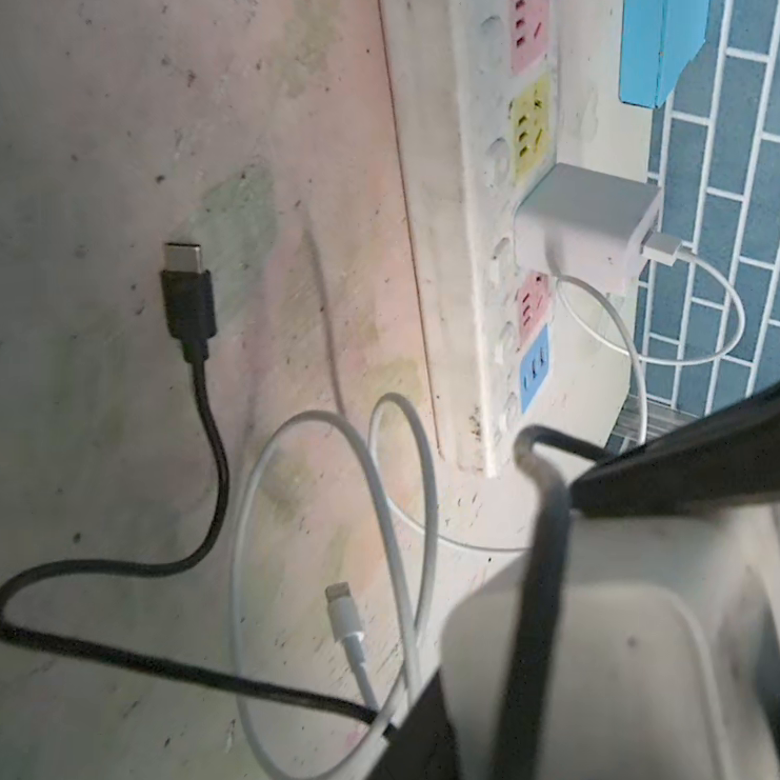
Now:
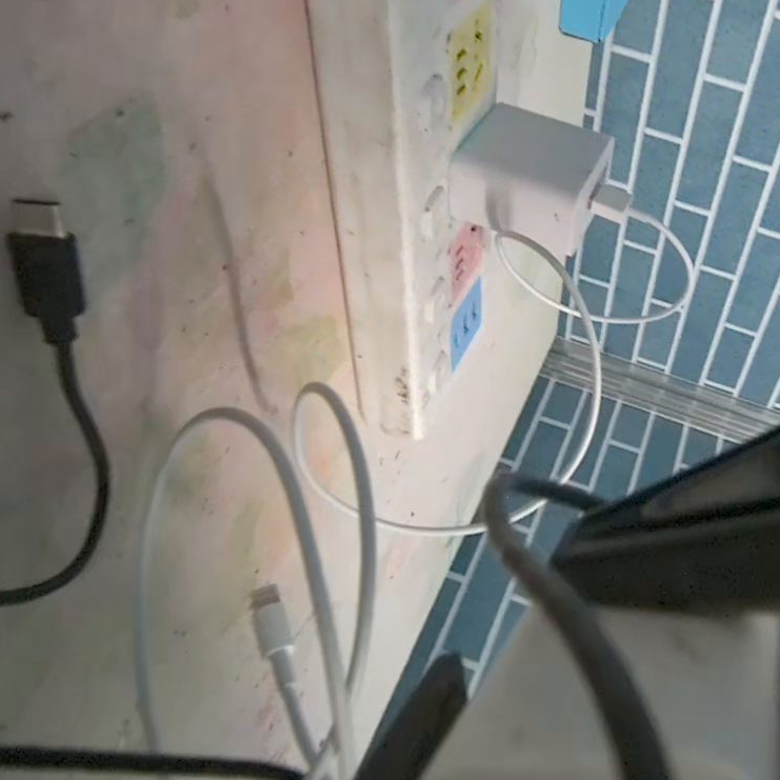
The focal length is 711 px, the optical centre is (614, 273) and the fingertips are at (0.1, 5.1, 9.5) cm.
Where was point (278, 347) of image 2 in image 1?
[365, 384]
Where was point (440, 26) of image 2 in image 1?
[502, 96]
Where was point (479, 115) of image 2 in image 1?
[540, 174]
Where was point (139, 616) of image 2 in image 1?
[234, 613]
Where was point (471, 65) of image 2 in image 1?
[531, 130]
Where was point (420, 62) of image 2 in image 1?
[485, 128]
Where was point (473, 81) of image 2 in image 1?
[534, 144]
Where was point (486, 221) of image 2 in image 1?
[548, 268]
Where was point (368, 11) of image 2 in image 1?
[441, 85]
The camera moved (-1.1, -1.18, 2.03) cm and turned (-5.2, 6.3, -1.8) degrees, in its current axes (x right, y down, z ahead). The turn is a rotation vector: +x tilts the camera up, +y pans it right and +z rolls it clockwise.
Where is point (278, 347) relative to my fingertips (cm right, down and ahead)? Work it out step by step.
Match in image 1: (365, 384)
Lens distortion: small, but non-square pixels can throw off triangulation
Depth by eye: about 24.0 cm
Right of the camera: about -11.4 cm
Down from the camera: about 2.3 cm
Offset = (right, down, depth) - fingertips = (-11.4, 2.3, 24.0) - (0.1, 5.1, 9.5) = (-11.5, -2.8, 14.5) cm
Between the fingers? no
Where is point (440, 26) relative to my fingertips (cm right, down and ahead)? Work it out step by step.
Match in image 1: (502, 96)
Lens distortion: small
With the camera's turn undone = (502, 96) rotated by (5.2, -6.3, 1.8) degrees = (423, 16)
Shift in x = 423 - 440 = -17 px
Pixels from centre = 423 - 614 = -191 px
Depth = (focal length * move right - pixels from centre * move ahead) / shift = (711 * (-1.1) - (-191) * 2.03) / (-17) = (-782.1 - (-387.73)) / (-17) = -394.37 / (-17) = 23.2 cm
Right of the camera: about -5.7 cm
Down from the camera: about -7.5 cm
Offset = (right, down, depth) - fingertips = (-5.7, -7.5, 23.2) - (0.1, 5.1, 9.5) = (-5.8, -12.6, 13.7) cm
Between the fingers? no
